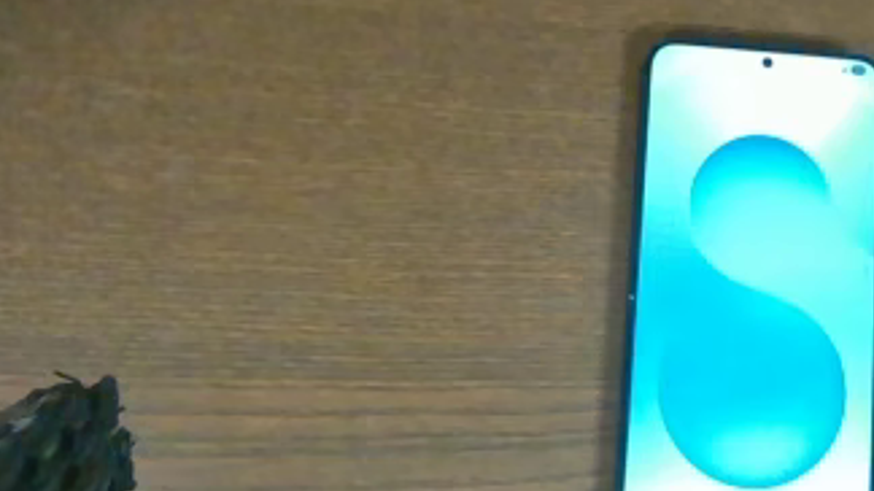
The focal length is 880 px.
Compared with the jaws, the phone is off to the right.
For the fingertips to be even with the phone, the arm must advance 129 mm.
